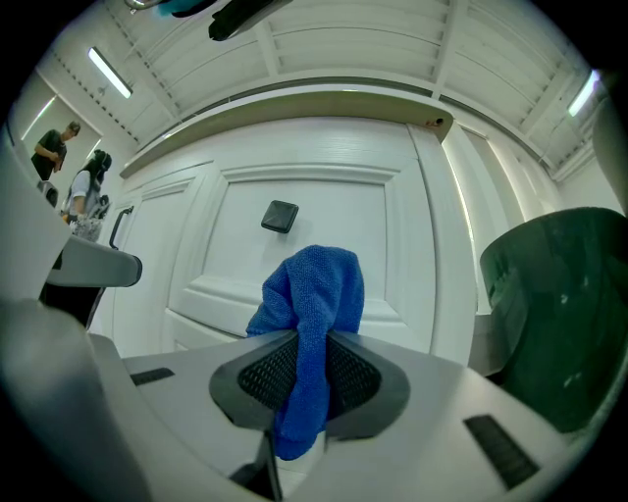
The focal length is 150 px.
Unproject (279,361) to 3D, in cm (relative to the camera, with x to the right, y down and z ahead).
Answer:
(-2.0, 6.0, 7.4)

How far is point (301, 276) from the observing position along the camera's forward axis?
0.344 ft

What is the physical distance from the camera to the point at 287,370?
0.265 feet

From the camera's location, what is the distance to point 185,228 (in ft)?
0.517

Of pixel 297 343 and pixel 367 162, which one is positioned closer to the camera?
pixel 297 343

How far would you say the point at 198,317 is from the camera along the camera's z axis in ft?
0.419

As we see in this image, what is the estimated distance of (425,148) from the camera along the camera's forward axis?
0.493ft

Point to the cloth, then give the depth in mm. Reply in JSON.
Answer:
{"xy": [316, 285], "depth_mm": 103}

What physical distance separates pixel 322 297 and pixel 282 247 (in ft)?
0.221

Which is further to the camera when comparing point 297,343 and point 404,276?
point 404,276

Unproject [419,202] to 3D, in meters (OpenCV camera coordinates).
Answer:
(0.113, -0.059, 0.133)

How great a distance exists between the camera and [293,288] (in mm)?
105

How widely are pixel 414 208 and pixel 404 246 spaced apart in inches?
1.81

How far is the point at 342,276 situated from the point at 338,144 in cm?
16.9

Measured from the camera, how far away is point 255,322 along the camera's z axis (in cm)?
11.1

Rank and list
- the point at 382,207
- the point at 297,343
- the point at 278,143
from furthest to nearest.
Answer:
the point at 278,143
the point at 382,207
the point at 297,343

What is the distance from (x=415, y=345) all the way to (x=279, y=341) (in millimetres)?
114

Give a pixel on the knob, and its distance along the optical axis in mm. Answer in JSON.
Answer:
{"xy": [281, 215], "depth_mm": 131}

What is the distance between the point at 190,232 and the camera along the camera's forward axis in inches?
6.08
